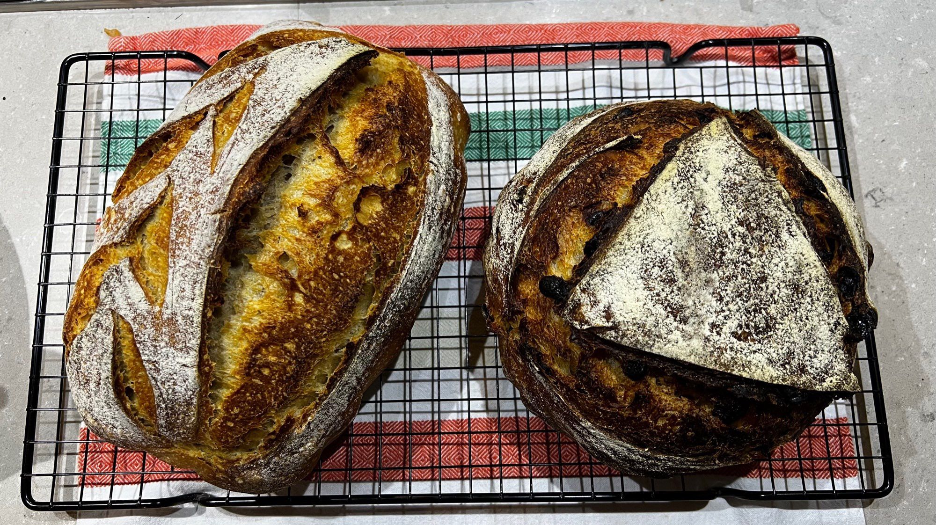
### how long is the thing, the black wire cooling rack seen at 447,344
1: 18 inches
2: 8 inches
1

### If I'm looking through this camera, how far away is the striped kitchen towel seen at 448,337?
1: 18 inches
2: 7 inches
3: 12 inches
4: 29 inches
1

